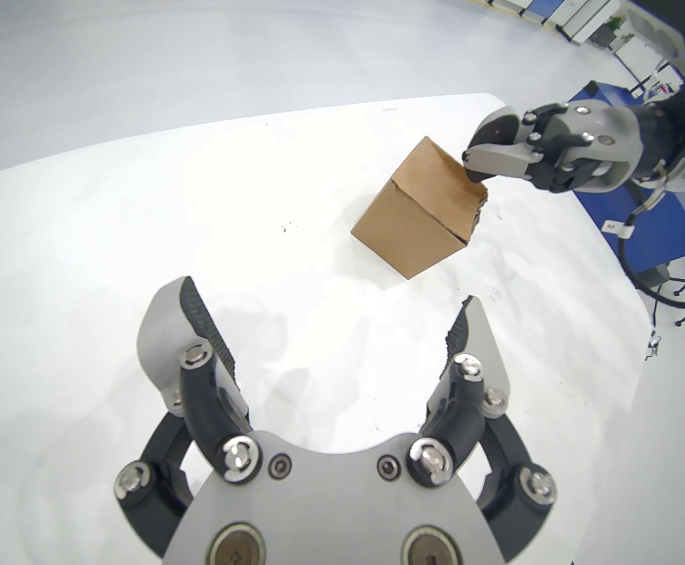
What is the depth value of the point at column 346, row 425? In m, please.
=> 0.20
Say the depth of the point at column 80, row 317. In m, please.
=> 0.16
Give me the range from the camera to the point at column 216, row 432. In m, please.
=> 0.06
Find the depth of the point at column 489, row 119. In m, please.
=> 0.20
depth of the point at column 213, row 190
In m, please.
=> 0.23
